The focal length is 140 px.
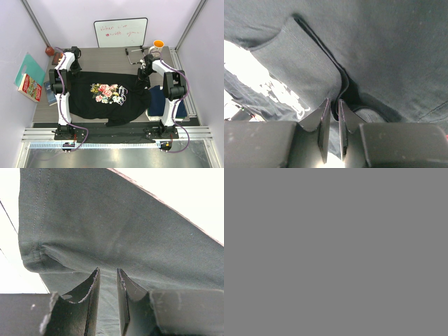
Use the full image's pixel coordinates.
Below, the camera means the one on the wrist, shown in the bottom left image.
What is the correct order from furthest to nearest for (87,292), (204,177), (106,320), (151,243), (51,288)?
(106,320), (51,288), (151,243), (204,177), (87,292)

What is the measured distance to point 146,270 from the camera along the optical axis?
179 millimetres

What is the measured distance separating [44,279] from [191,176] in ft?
0.71

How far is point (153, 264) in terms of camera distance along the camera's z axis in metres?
0.17

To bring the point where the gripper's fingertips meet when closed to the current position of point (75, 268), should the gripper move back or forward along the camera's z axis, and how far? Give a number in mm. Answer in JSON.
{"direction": "forward", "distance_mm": 28}

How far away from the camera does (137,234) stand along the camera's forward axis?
14.8 centimetres

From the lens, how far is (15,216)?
155 mm

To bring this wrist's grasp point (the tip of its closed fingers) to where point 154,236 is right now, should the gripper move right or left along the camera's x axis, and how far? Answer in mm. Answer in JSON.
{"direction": "right", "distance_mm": 48}

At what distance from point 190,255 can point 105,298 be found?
0.501 ft

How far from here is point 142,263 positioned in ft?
0.57

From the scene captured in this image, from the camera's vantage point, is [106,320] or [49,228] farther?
[106,320]

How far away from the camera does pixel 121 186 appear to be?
12.0 cm

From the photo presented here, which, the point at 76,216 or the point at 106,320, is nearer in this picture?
the point at 76,216

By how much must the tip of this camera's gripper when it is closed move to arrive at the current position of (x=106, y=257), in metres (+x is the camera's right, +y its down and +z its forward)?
(-0.004, -0.012, 0.024)

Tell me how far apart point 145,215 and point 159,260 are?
0.06 m

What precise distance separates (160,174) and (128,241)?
0.07m

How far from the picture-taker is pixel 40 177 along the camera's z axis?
11.4cm

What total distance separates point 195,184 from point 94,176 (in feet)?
0.28

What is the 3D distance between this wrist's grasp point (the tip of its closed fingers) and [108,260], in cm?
2.8

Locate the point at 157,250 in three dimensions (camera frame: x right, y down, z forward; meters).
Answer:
(0.051, -0.003, 0.158)

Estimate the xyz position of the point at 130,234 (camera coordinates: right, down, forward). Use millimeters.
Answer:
(20, -20, 149)

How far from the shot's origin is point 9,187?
13.4 cm

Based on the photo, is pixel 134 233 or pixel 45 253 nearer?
pixel 134 233

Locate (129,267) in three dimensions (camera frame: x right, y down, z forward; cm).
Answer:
(2.3, 2.0, 17.9)

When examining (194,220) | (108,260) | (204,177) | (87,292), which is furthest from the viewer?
(108,260)

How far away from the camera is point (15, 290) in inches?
9.01

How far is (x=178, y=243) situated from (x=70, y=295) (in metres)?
0.12
